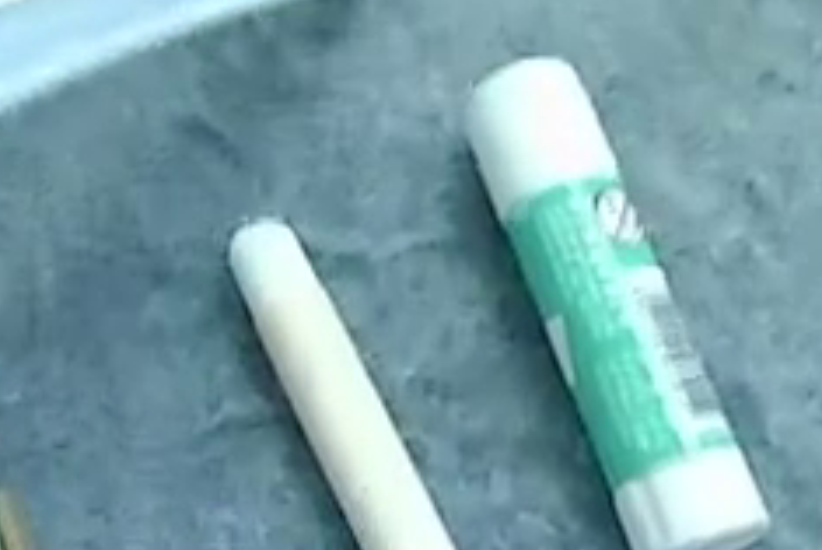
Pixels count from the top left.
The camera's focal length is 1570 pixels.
If you measured the glue stick seen at [610, 317] with a tape, what would you get along its longest side, in metres? Number only. 0.08
So how far away from us is the glue stick seen at [610, 317] in this picture, in metres? Number only. 0.23
How wide does the glue stick seen at [610, 317] measure, in metres? Number only. 0.02
